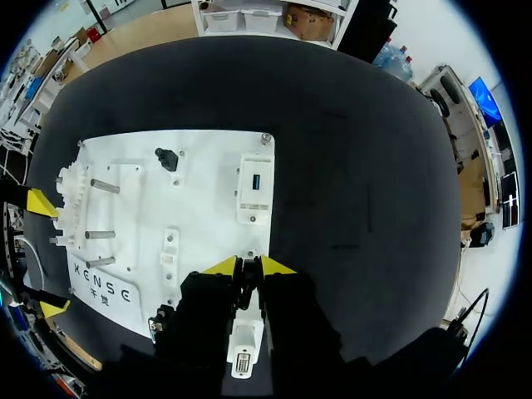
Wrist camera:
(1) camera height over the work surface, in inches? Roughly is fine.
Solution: 6
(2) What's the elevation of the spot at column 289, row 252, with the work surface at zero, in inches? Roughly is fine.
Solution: 0
